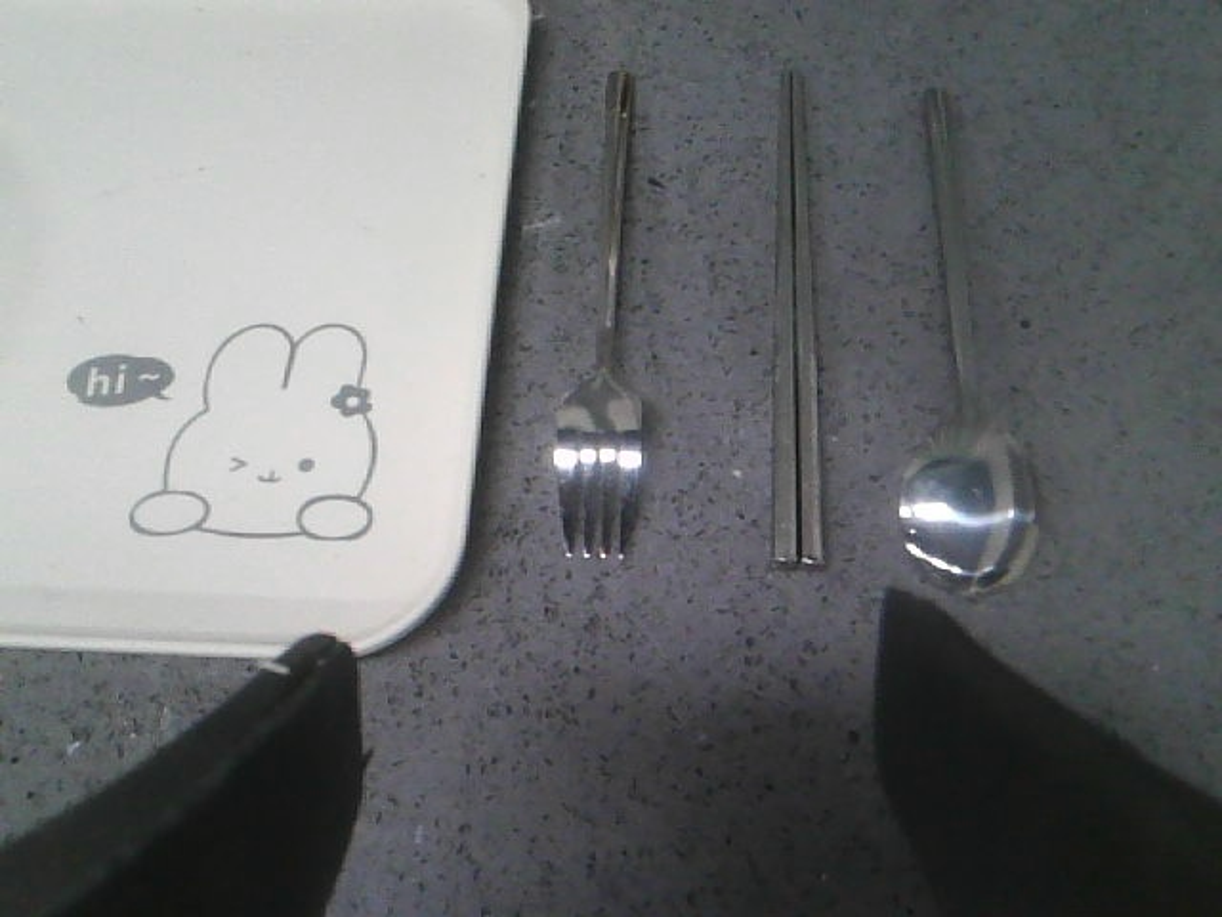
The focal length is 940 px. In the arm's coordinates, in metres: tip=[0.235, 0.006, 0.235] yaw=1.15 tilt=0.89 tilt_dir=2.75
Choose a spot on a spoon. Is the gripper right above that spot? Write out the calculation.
Spoon: at (969, 488)
Going straight down, the gripper lands at: (645, 835)
Error right in the picture ~ 0.093 m
Error up in the picture ~ 0.088 m
Picture right, in the arm's axes = (cos(yaw), sin(yaw)) = (cos(1.15), sin(1.15)) = (0.408, 0.913)
Picture up, in the arm's axes = (-sin(yaw), cos(yaw)) = (-0.913, 0.408)
Move = error right * picture right + error up * picture up = 0.093 * (0.408, 0.913) + 0.088 * (-0.913, 0.408) = (-0.042, 0.121) m
Goal = tip + move = (0.235, 0.006) + (-0.042, 0.121) = (0.193, 0.127) m
Length of the move = sqrt((-0.042)**2 + 0.121**2) = 0.128 m
Lined up (within 0.02 m)? 0.128 >= 0.02, so no
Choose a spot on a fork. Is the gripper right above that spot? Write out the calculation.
Fork: at (596, 457)
Going straight down, the gripper lands at: (645, 835)
Error right in the picture ~ -0.011 m
Error up in the picture ~ 0.099 m
Picture right, in the arm's axes = (cos(yaw), sin(yaw)) = (cos(1.15), sin(1.15)) = (0.408, 0.913)
Picture up, in the arm's axes = (-sin(yaw), cos(yaw)) = (-0.913, 0.408)
Move = error right * picture right + error up * picture up = -0.011 * (0.408, 0.913) + 0.099 * (-0.913, 0.408) = (-0.095, 0.030) m
Goal = tip + move = (0.235, 0.006) + (-0.095, 0.030) = (0.140, 0.036) m
Length of the move = sqrt((-0.095)**2 + 0.030**2) = 0.100 m
Lined up (within 0.02 m)? 0.100 >= 0.02, so no
